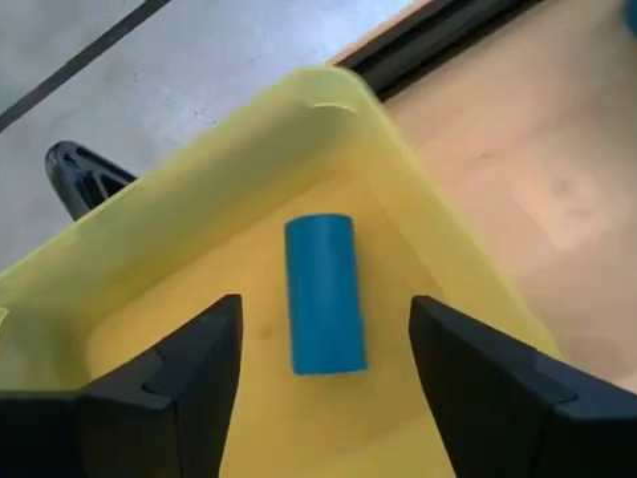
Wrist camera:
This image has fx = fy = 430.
[INFO] the smooth blue wooden cylinder at pixel <327, 319> grasp width: 2.7 centimetres
[INFO] the yellow bin range from camera: 17.6 centimetres
[INFO] the smooth blue wooden cylinder at pixel <327, 319> maximum length: 6.0 centimetres
[INFO] the smooth blue wooden cylinder at pixel <327, 319> range from camera: 16.2 centimetres
